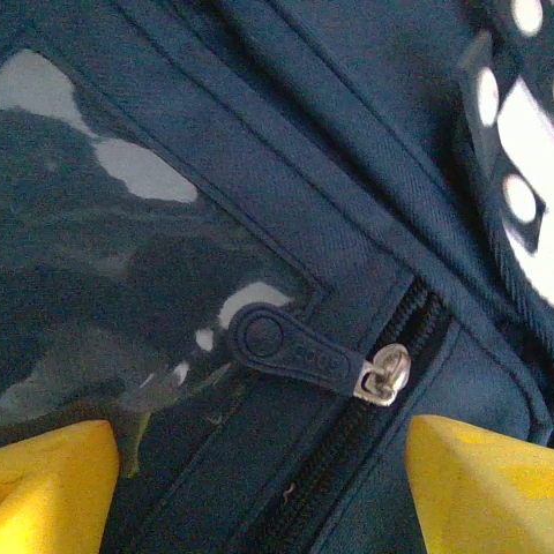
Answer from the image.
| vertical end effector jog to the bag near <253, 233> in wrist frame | Up 35 mm |
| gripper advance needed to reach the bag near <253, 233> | 29 mm |
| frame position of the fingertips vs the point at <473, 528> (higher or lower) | Higher |
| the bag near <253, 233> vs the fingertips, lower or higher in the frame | Higher |
